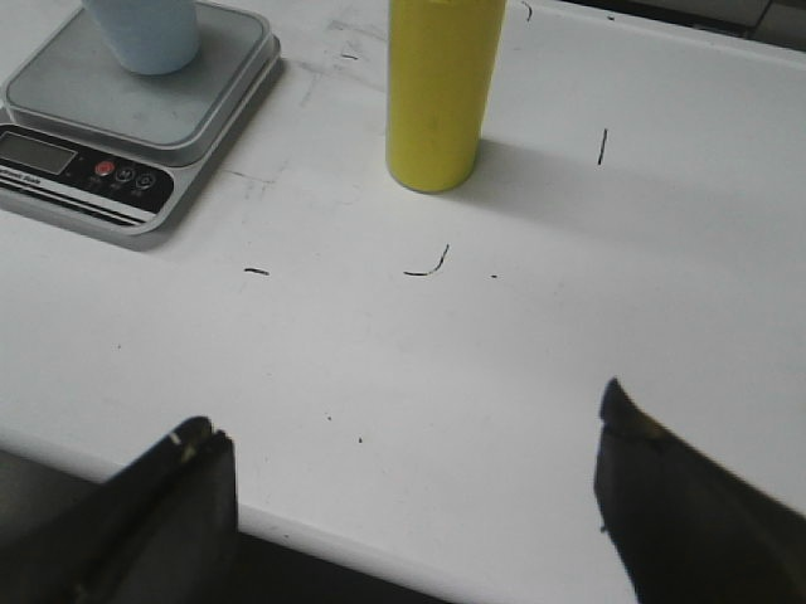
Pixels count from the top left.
the cup at [443, 40] observed depth (cm):
32.2
the cup at [443, 40] left/right from fingers (cm):
1.8 to the right
the cup at [443, 40] vertical displacement from gripper boresight, wrist camera (cm):
7.7 up
